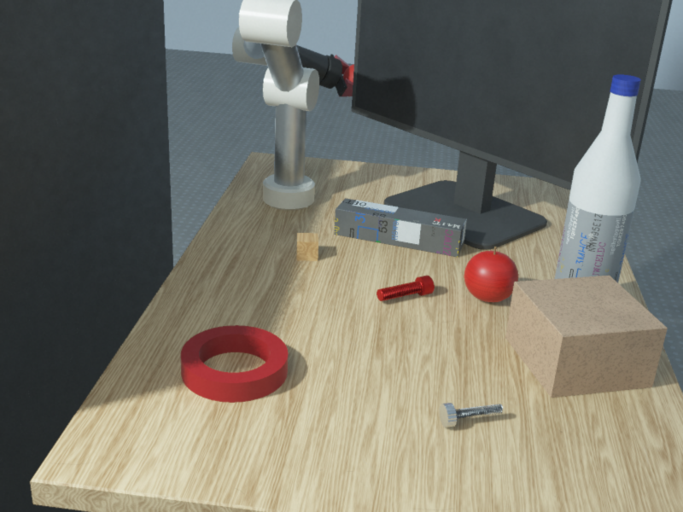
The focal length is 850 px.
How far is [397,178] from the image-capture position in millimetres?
1483

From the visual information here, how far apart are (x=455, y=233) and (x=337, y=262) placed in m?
0.171

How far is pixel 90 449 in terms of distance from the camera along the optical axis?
31.40 inches

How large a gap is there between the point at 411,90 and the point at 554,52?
0.275 metres

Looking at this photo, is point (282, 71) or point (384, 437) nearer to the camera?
point (384, 437)

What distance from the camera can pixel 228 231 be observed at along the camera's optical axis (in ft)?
4.098

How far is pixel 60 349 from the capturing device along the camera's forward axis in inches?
46.76

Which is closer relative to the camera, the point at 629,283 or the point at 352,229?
the point at 629,283

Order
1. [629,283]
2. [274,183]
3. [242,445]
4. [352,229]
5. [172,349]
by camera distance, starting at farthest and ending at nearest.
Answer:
[274,183]
[352,229]
[629,283]
[172,349]
[242,445]

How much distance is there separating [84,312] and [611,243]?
75.0cm

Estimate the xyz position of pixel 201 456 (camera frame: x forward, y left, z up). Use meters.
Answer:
(0.796, 0.131, -0.187)

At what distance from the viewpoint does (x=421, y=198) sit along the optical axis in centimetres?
138.0

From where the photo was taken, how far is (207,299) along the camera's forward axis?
106.6cm

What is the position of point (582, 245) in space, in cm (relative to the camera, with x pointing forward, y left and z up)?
(101.2, -28.6, 1.3)

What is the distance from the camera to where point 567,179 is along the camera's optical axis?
3.894 ft

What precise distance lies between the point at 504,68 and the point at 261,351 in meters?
0.560

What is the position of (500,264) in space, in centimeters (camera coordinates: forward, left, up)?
(106.4, -19.8, -1.1)

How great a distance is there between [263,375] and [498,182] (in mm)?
753

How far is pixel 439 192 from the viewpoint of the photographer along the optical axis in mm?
1408

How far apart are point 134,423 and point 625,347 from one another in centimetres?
51.2

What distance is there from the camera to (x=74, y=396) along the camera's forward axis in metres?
1.258

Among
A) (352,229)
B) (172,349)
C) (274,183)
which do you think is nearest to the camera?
(172,349)
